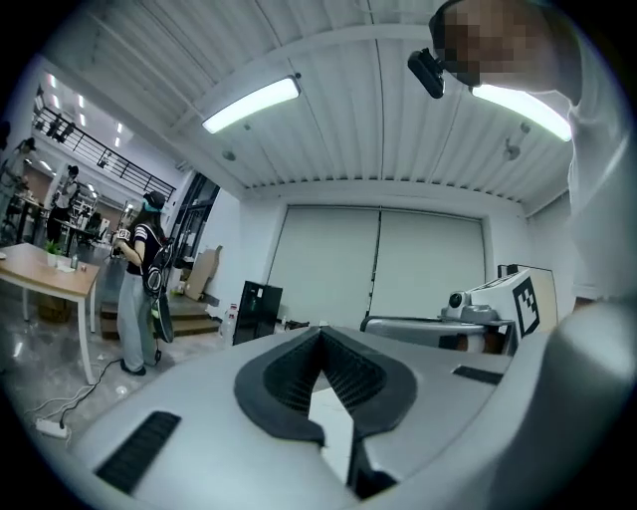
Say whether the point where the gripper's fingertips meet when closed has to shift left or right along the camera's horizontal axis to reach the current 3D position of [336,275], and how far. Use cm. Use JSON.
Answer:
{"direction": "right", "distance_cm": 26.9}

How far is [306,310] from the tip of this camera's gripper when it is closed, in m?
2.475

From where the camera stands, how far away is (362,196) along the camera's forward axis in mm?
2302

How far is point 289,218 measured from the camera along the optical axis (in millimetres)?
2970

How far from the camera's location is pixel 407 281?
206.1cm

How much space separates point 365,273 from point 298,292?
1.169 m

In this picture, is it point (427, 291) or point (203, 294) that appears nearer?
point (427, 291)

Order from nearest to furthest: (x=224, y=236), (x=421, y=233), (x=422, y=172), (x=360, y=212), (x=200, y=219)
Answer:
1. (x=422, y=172)
2. (x=421, y=233)
3. (x=360, y=212)
4. (x=224, y=236)
5. (x=200, y=219)

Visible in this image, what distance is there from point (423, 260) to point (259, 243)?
2885mm

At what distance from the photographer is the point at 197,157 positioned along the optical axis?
1.997 m

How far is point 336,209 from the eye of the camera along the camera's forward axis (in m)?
2.703

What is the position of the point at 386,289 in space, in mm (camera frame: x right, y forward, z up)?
(1008, 2131, -536)

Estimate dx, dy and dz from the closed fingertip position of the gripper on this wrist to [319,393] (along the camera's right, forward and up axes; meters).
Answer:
(-0.007, 0.445, -0.603)

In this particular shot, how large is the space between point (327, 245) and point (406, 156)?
5.889 feet

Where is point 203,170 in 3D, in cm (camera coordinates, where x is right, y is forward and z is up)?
(-221.8, 224.2, 158.9)

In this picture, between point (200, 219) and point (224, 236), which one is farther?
point (200, 219)

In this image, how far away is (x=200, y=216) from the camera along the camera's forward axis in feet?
14.475

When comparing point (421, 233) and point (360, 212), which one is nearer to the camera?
point (421, 233)

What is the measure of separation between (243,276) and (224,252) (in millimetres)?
879

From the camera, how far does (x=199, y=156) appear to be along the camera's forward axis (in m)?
2.014

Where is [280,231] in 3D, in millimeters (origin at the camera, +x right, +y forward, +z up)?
(-785, 2919, 443)

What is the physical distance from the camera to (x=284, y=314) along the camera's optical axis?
2492 mm

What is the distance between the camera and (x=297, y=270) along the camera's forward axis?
8.612ft

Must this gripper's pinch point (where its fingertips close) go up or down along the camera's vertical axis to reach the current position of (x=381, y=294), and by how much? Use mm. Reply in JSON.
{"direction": "down", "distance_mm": 557}

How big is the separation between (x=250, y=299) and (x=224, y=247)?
1.901m

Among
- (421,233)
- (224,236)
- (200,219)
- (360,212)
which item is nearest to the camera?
(421,233)

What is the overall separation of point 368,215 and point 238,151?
2481mm
